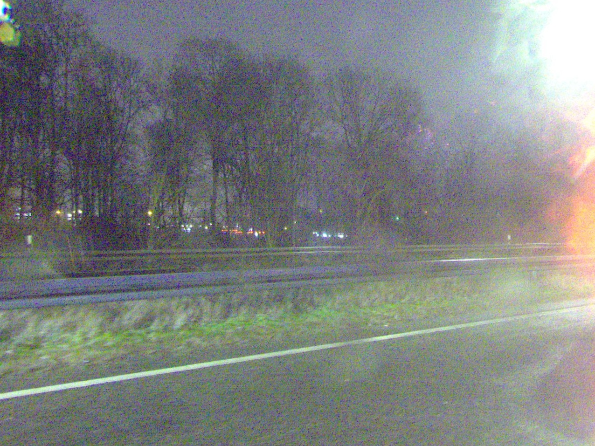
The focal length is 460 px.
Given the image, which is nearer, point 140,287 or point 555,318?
point 140,287

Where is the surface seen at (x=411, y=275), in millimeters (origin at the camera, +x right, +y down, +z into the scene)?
(2131, 954, 8720)

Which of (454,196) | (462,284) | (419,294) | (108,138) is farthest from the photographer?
(454,196)

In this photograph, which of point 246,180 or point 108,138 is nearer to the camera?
point 246,180

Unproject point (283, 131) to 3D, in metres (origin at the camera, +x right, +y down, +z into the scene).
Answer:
(-0.74, -4.64, 24.08)

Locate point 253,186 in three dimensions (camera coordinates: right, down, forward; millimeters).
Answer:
(-2247, -1775, 23287)

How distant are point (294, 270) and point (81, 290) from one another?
9.84ft

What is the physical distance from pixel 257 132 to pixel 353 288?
19850mm

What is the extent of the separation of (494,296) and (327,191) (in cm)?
3181

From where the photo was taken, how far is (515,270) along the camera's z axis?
37.2 feet

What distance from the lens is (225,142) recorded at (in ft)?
92.3

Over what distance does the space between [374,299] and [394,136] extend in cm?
1822

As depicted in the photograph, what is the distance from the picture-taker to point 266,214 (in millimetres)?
27709

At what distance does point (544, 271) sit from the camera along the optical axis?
36.9ft

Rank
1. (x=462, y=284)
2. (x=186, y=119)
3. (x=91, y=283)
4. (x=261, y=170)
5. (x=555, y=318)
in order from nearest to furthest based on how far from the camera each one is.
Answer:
1. (x=91, y=283)
2. (x=555, y=318)
3. (x=462, y=284)
4. (x=186, y=119)
5. (x=261, y=170)

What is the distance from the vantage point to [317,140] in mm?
24691

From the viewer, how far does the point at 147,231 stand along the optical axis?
64.7 feet

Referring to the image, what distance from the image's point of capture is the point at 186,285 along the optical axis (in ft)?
19.9

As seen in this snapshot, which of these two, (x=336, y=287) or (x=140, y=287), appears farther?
(x=336, y=287)

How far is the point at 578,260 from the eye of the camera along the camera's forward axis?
11524 mm

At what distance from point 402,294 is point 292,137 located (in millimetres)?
16054

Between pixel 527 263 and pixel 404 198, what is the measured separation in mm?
16913

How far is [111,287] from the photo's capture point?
5.58 metres
